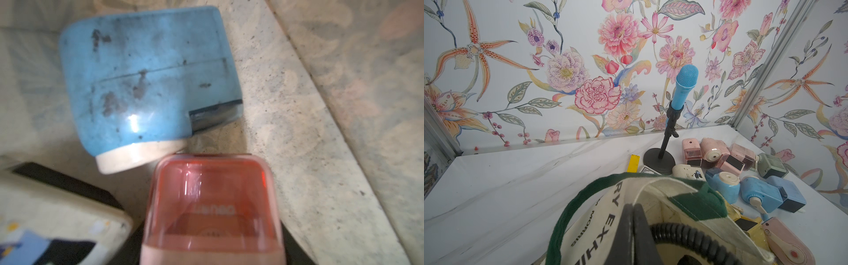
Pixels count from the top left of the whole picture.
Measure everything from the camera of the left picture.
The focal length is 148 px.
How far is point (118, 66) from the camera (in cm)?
6.5
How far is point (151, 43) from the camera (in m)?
0.07
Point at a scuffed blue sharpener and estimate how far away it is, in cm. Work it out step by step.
Location: (149, 76)
Opposite edges: (70, 103), (234, 62)
Apparent span = √((234 − 70)² + (103 − 62)²) = 169 px
Real span ≈ 8.1 cm
Depth = focal length × real span ÷ apparent span = 148 × 8.1 ÷ 169 = 7.1 cm
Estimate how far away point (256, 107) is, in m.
0.11
